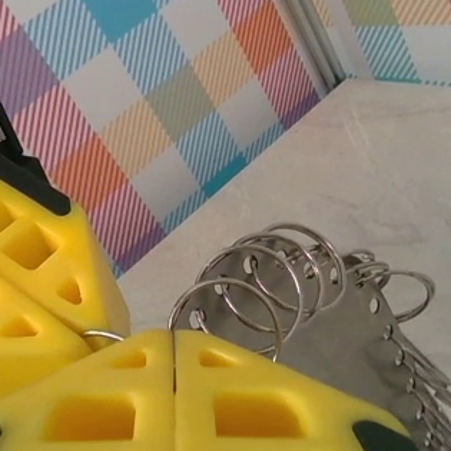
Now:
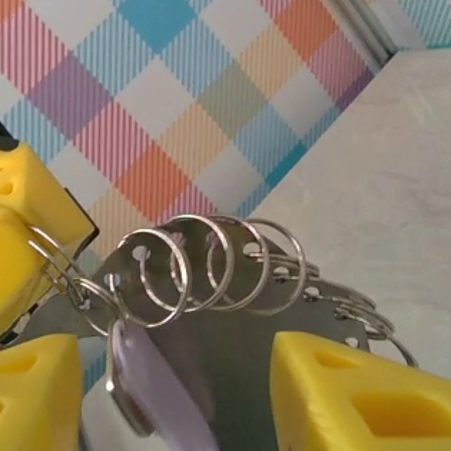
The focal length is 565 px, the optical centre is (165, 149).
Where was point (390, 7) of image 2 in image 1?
[345, 34]
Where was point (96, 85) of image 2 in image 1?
[43, 65]
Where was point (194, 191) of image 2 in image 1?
[129, 190]
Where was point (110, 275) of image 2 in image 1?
moved
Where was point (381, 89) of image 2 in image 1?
[327, 113]
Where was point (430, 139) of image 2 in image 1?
[373, 168]
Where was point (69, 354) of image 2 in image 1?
on the gripper
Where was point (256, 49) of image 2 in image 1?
[211, 54]
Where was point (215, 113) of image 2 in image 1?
[161, 113]
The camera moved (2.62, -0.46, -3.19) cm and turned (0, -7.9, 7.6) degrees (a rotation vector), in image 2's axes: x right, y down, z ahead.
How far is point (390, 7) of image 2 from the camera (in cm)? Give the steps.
Match in image 1: (345, 34)
Lens distortion: small
Without the rotation = (345, 34) rotated by (0, 7.9, -7.6) degrees = (417, -2)
Shift in x = 417 - 390 = 27 px
Pixels from centre = 417 - 165 = 252 px
Depth = (focal length · move right - pixels from centre · move ahead) / shift = (565 · 2.62 - 252 · (-3.19)) / 27 = (1480.3 - (-803.88)) / 27 = 2284.18 / 27 = 84.6 cm
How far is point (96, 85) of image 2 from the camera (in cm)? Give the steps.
Match in image 1: (43, 65)
Lens distortion: small
Without the rotation = (43, 65) rotated by (0, 7.9, -7.6) degrees = (113, 78)
Shift in x = 113 - 96 = 17 px
Pixels from centre = 113 - 165 = -52 px
Depth = (focal length · move right - pixels from centre · move ahead) / shift = (565 · 2.62 - (-52) · (-3.19)) / 17 = (1480.3 - 165.88) / 17 = 1314.42 / 17 = 77.3 cm
